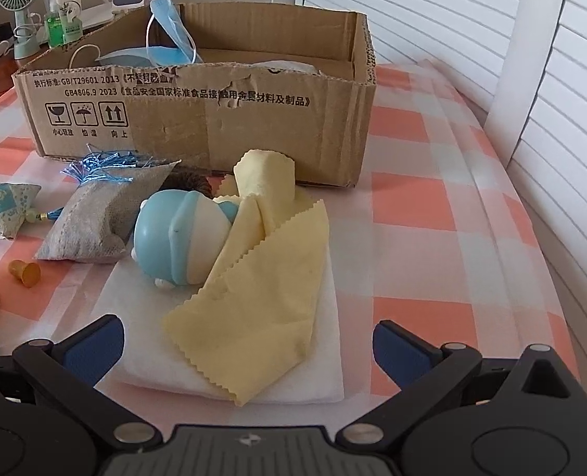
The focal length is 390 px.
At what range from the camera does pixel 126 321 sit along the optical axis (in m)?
0.153

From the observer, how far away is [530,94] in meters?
0.299

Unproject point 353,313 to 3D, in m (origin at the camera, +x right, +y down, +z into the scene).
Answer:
(0.029, 0.036, 0.186)

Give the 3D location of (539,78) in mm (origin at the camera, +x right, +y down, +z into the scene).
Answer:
(231, -142, 283)

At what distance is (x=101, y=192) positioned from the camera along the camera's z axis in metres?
0.194

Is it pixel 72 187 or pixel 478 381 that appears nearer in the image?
pixel 478 381

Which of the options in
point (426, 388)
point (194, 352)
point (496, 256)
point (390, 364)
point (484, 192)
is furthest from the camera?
point (484, 192)

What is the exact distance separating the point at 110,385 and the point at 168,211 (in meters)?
0.082

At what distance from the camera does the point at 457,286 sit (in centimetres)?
20.0

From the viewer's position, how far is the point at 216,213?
0.171 m

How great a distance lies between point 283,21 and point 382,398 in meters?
0.392

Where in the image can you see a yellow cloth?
[263,286]

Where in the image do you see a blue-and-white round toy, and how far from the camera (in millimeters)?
(180, 239), 159 millimeters

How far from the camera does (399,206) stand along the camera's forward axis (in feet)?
0.805

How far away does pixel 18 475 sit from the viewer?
41 mm

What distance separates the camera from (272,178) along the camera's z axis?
8.43 inches

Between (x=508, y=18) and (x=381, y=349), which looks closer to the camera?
(x=381, y=349)

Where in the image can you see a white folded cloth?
[315,374]

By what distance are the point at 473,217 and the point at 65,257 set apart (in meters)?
0.253

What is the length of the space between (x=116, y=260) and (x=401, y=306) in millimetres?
149
